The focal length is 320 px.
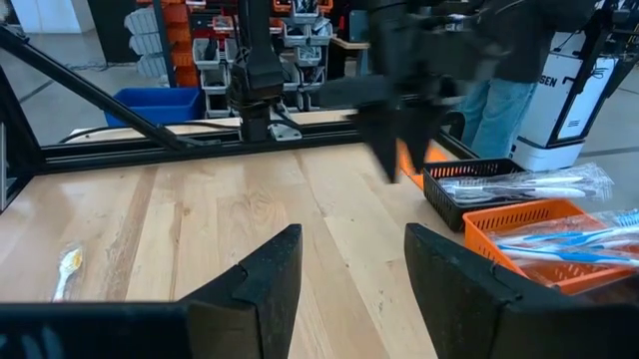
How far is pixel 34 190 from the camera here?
477 millimetres

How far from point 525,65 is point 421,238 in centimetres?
178.9

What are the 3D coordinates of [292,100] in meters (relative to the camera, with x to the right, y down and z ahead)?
(-0.200, -0.564, 2.265)

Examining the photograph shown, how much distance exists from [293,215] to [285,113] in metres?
0.298

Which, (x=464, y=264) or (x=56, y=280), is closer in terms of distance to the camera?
(x=464, y=264)

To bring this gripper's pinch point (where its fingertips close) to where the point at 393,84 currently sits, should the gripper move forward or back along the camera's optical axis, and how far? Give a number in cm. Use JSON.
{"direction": "forward", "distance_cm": 14.7}

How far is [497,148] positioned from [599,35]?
2.602ft

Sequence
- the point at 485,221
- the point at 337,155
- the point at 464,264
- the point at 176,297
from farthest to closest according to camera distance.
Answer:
the point at 337,155
the point at 485,221
the point at 176,297
the point at 464,264

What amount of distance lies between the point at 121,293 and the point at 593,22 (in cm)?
242.4

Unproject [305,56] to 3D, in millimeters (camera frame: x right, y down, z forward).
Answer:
(-101, -806, 2088)

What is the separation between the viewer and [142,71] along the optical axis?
7.833 ft

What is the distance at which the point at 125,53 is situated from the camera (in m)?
3.621

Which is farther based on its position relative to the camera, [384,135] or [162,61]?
[162,61]

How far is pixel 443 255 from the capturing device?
0.258 ft

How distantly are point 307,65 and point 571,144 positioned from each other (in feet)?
6.256

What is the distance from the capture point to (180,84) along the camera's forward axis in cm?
241.1

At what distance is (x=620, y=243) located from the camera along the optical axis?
1.056 ft

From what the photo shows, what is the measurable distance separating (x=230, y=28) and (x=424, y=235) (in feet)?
7.044

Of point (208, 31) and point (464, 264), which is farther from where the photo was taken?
point (208, 31)

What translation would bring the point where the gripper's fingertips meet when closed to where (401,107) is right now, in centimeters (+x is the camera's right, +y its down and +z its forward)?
(5.9, -8.2, 16.8)

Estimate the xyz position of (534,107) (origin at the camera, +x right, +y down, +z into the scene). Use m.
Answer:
(1.442, -0.494, 2.155)

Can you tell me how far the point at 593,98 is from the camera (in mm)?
2034

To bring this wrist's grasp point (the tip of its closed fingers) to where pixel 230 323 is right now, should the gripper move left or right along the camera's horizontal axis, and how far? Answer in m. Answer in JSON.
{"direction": "left", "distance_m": 0.023}

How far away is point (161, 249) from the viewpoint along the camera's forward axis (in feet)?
1.268

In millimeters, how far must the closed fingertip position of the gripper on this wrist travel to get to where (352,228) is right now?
326

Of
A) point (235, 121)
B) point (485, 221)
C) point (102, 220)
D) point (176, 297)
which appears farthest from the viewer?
point (235, 121)

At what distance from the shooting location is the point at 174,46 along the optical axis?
7.447 ft
